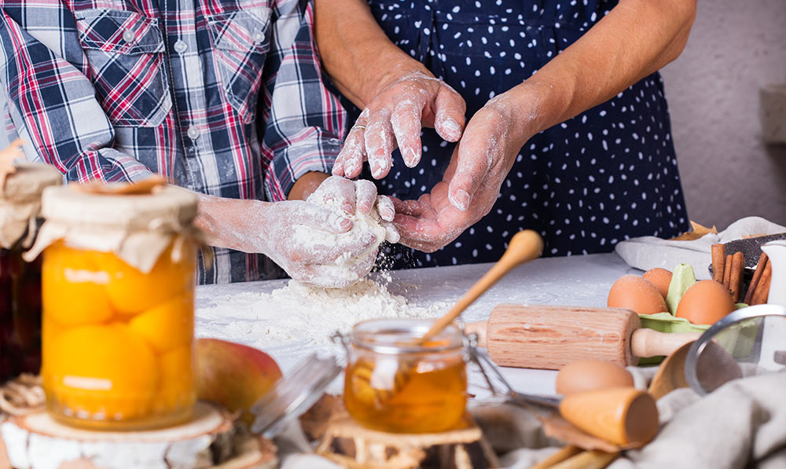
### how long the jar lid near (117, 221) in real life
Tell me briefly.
Somewhere around 100 millimetres.

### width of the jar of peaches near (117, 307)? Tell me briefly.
It's about 101 millimetres across.

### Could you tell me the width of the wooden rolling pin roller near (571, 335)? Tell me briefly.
roughly 54 millimetres

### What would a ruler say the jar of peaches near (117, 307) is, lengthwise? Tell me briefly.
160 millimetres, roughly.

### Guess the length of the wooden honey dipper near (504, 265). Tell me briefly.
Somewhere around 167 millimetres.

